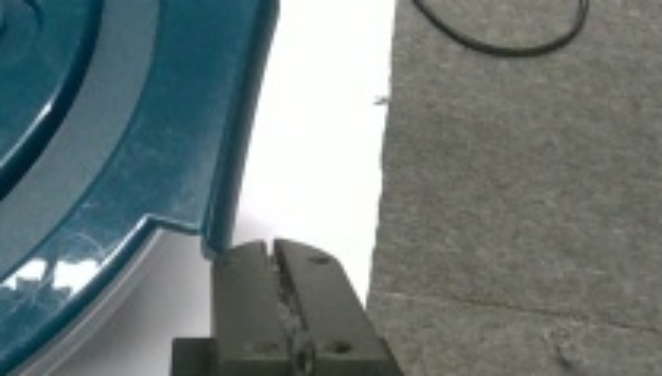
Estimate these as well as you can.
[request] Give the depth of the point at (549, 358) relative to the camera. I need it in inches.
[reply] It's roughly 33.0 inches from the lens.
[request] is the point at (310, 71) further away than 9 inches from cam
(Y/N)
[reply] N
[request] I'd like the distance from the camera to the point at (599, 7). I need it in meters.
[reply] The depth is 1.091 meters.
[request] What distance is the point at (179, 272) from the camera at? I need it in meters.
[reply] About 0.162 meters.
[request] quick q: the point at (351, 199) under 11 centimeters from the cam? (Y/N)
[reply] N
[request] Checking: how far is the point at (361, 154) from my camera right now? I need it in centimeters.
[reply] About 18.4 centimeters.
